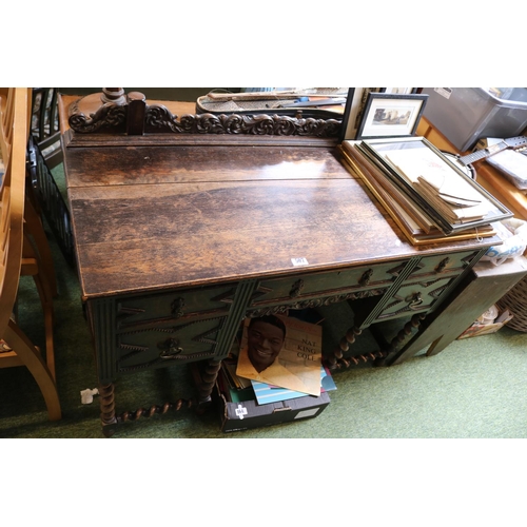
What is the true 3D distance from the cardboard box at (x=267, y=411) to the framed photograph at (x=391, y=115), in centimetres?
Going straight from the cardboard box at (x=267, y=411) to the framed photograph at (x=391, y=115) covers 120 centimeters.
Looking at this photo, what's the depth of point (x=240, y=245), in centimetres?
The distance from the camera to point (x=240, y=245) is 180 centimeters.
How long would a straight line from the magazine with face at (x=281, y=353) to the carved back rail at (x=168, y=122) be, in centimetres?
Going straight from the magazine with face at (x=281, y=353) to the carved back rail at (x=168, y=122) covers 100 centimeters.
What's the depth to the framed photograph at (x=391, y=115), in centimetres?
Along the camera's viewing axis, the framed photograph at (x=391, y=115) is 221 centimeters out.
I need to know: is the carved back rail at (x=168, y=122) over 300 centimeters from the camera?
no
